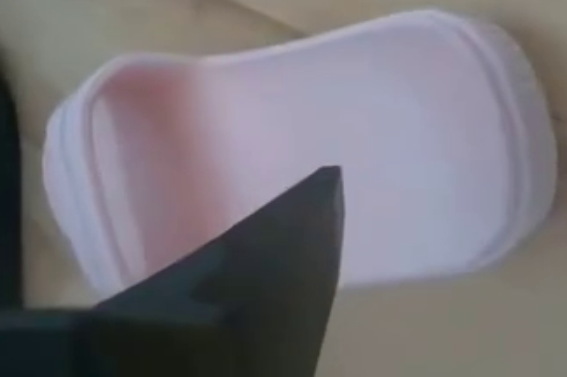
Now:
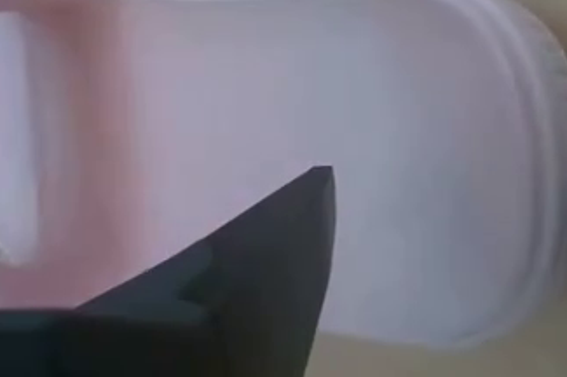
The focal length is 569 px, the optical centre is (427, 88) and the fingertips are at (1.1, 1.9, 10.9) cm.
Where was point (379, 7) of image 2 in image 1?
[385, 43]
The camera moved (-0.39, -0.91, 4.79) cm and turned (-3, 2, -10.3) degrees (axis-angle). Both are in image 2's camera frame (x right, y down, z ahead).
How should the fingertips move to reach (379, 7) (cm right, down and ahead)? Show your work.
In image 1: (385, 43)
Lens distortion: small
Corrected for the turn = (385, 43) rotated by (3, -2, 10.3) degrees = (376, 4)
Shift in x = 376 − 379 = -3 px, too small to triangulate
Depth ≈ 12.5 cm
Right of the camera = (x − centre x) × depth ÷ focal length = (379 − 427) × 12.5 ÷ 569 = -1.1 cm
Down from the camera = (y − centre y) × depth ÷ focal length = (7 − 88) × 12.5 ÷ 569 = -1.8 cm
From the fingertips = (right, down, depth) − fingertips = (-1.1, -1.8, 12.5) − (1.1, 1.9, 10.9) = (-2.2, -3.7, 1.6) cm
Between the fingers? no
